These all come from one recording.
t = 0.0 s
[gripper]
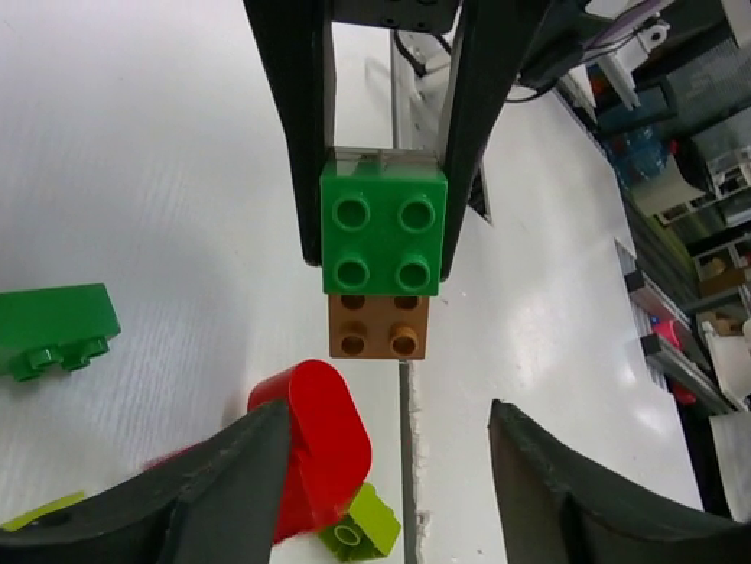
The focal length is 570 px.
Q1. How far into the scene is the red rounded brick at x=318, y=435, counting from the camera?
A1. The red rounded brick at x=318, y=435 sits about 0.255 m away.

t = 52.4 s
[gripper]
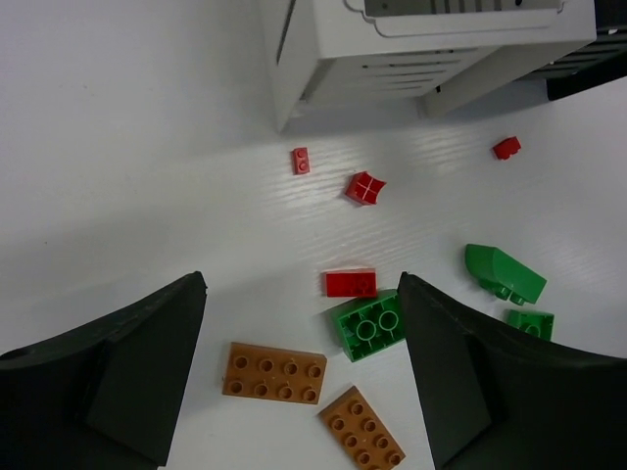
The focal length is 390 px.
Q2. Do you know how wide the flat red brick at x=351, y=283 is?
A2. Just about 0.018 m.

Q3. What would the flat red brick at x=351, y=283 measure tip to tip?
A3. 0.035 m.

